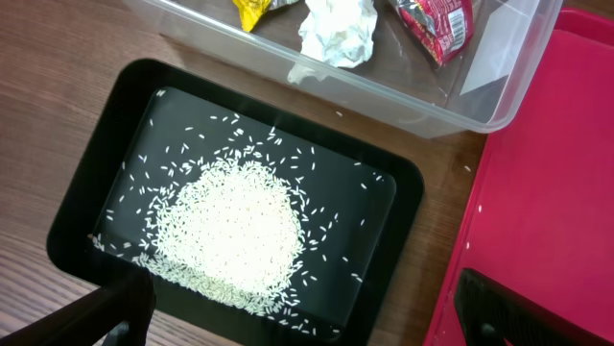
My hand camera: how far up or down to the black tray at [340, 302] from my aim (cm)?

15.8 down

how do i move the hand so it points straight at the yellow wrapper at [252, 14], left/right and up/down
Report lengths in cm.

5.0 left / 7.8 up

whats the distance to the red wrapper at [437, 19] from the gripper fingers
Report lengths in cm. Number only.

24.8

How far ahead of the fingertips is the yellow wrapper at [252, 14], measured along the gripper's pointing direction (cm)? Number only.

24.9

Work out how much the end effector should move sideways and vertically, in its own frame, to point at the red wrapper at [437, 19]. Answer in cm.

10.7 right / 7.4 up

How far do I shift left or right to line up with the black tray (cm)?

3.0 right

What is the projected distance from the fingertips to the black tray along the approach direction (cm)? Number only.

13.3

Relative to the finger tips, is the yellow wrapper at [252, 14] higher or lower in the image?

higher

